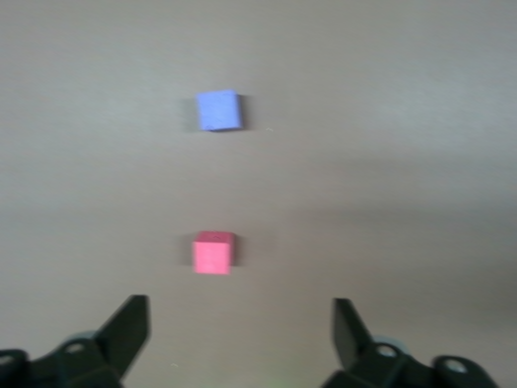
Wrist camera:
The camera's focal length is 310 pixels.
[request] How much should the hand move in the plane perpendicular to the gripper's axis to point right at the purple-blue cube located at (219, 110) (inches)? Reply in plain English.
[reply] Needs 2 inches to the left and 7 inches up to point at the purple-blue cube located at (219, 110).
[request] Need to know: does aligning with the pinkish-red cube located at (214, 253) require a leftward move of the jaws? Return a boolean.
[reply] True
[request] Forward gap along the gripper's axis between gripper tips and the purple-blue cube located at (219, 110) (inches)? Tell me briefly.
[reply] It's 14 inches.
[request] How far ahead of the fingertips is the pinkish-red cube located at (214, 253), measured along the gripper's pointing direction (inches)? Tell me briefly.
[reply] 15 inches from the fingertips.
